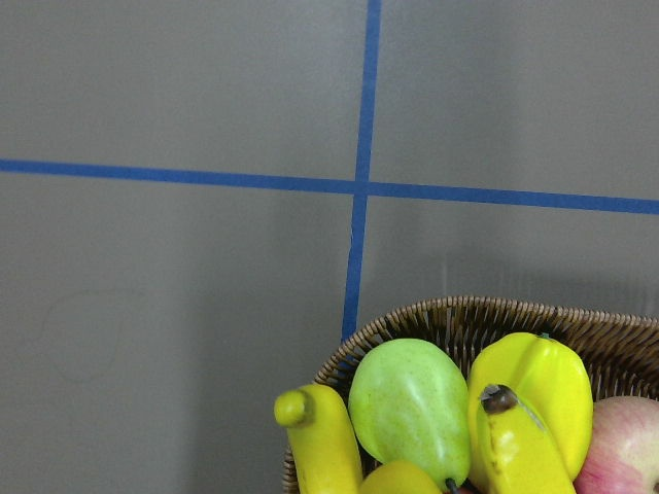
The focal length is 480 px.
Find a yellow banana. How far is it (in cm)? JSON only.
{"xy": [312, 412], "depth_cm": 23.7}
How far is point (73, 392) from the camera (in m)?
0.35
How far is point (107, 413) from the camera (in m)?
0.35
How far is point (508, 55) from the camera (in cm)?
34.5
